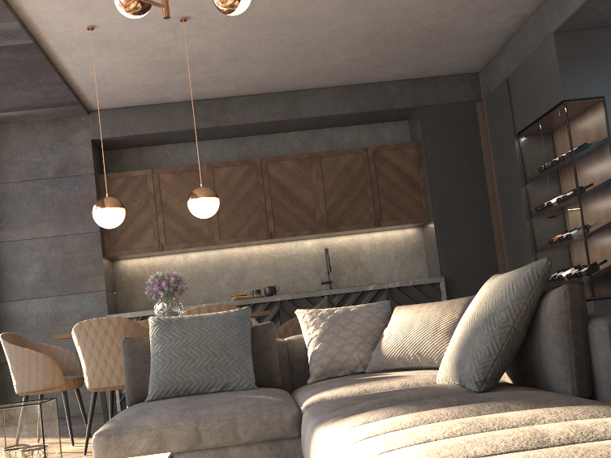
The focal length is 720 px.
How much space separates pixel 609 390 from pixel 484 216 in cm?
548

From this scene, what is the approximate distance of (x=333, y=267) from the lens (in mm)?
7794

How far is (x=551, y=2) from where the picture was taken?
5.96m

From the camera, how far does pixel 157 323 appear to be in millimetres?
3548

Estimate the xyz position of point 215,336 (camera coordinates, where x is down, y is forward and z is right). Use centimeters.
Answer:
(52, 345, -44)

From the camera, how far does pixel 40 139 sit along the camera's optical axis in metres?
7.25

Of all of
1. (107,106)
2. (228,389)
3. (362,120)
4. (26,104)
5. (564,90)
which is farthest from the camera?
(362,120)

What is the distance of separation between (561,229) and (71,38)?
429 centimetres

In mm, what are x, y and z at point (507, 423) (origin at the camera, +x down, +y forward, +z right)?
(451, 1650, 467)

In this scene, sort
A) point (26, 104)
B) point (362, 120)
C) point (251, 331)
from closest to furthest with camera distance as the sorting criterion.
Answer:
point (251, 331) → point (26, 104) → point (362, 120)

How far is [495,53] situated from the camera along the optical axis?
7.19m

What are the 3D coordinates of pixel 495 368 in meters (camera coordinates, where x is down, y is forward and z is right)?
(0.45, 2.30, 0.61)

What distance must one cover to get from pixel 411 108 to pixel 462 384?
5544 mm

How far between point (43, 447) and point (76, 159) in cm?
588

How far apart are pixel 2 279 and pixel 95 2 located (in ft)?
10.6

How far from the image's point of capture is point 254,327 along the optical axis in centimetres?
363

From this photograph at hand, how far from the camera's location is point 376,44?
6.57 metres

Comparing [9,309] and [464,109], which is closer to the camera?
[9,309]

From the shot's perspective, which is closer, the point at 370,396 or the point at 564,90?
the point at 370,396

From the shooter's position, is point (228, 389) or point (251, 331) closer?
point (228, 389)

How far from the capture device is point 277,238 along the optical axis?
7.45m

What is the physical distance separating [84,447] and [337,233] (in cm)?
391

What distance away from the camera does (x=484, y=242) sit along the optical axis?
7442 millimetres
